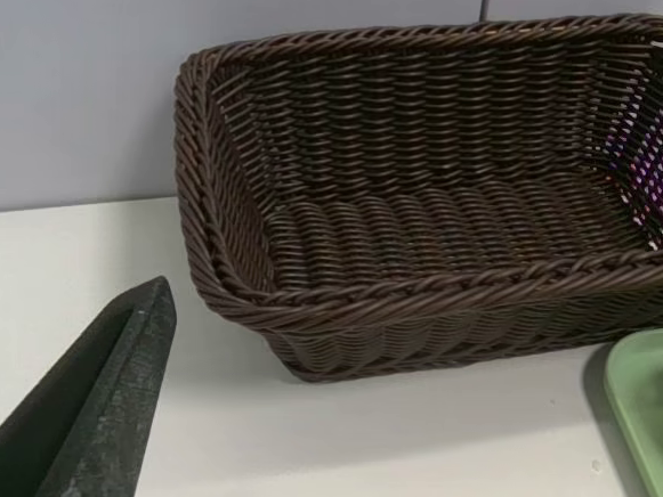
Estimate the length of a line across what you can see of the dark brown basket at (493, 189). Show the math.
Real size: about 18.9 cm
Edges: (484, 24), (525, 352)
Size in pixels = sqrt((525 - 484)^2 + (352 - 24)^2) = 331 px
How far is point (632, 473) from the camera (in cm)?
35.8
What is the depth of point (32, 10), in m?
0.375
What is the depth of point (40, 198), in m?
0.461
